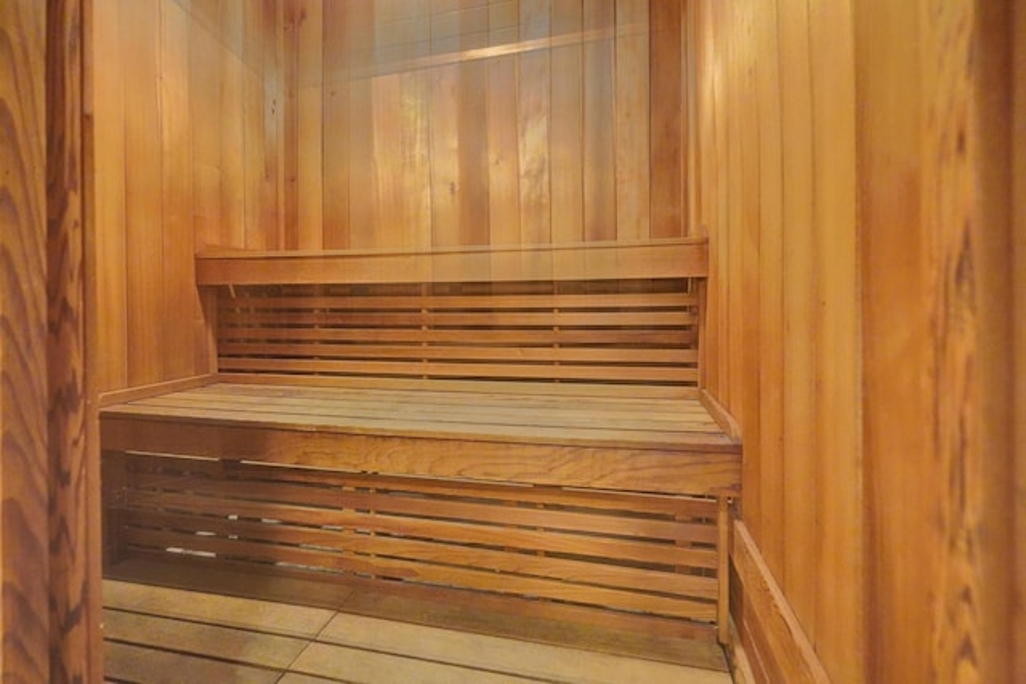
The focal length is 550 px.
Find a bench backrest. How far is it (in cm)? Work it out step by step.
Pixel: (465, 329)
Edges: (220, 329), (696, 333)
Apparent size = √((696 − 220)² + (333 − 329)²) = 476 px
Physical size ≈ 171.1 cm
Depth = focal length × physical size / apparent size = 550 × 171.1 / 476 = 197.7 cm
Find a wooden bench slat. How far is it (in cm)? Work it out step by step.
Pixel: (435, 430)
Edges: (113, 410), (733, 444)
Apparent size = √((733 − 113)² + (444 − 410)²) = 621 px
Physical size ≈ 159.5 cm
Depth = focal length × physical size / apparent size = 550 × 159.5 / 621 = 141.3 cm
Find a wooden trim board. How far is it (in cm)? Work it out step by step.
Pixel: (456, 266)
Edges: (196, 266), (706, 261)
Apparent size = √((706 − 196)² + (266 − 261)²) = 510 px
Physical size ≈ 175.8 cm
Depth = focal length × physical size / apparent size = 550 × 175.8 / 510 = 189.6 cm
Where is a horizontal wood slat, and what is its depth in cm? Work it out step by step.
Pixel: (428, 531)
Edges: (106, 497), (717, 559)
Apparent size = √((717 − 106)² + (559 − 497)²) = 614 px
Physical size ≈ 172.2 cm
Depth = focal length × physical size / apparent size = 550 × 172.2 / 614 = 154.3 cm
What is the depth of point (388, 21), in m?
2.308
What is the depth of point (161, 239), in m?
1.877
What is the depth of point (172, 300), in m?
1.927
